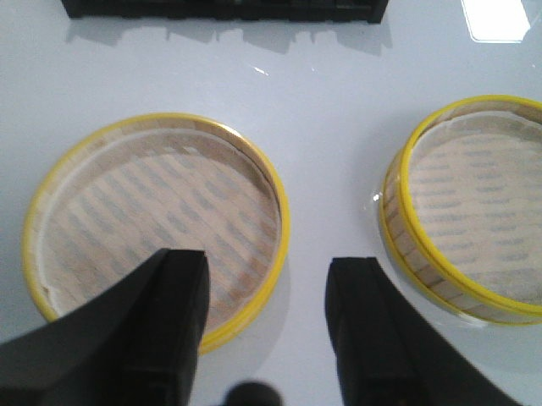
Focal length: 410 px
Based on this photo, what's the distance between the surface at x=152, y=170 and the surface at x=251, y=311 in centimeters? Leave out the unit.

17.1

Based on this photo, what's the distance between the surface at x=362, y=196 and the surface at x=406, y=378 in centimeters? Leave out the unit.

37.6

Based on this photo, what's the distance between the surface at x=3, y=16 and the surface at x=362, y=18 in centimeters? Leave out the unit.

45.4

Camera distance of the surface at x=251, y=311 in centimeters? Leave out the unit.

33.5

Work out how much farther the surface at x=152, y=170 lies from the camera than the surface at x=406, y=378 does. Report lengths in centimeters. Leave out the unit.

33.7

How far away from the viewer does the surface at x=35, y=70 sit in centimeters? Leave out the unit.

48.8

